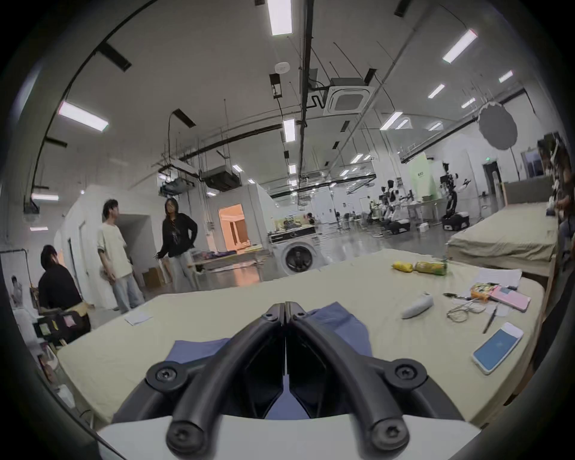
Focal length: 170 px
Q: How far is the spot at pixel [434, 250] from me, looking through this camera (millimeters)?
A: 2138 mm.
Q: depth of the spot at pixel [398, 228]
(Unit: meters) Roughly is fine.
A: 4.15 m.
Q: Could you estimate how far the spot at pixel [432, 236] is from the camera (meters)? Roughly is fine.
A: 2.83 m.
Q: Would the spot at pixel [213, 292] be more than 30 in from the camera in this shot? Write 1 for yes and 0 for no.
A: 1
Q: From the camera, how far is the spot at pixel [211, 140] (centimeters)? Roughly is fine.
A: 596 cm.
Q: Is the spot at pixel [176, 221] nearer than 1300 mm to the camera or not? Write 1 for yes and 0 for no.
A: 0
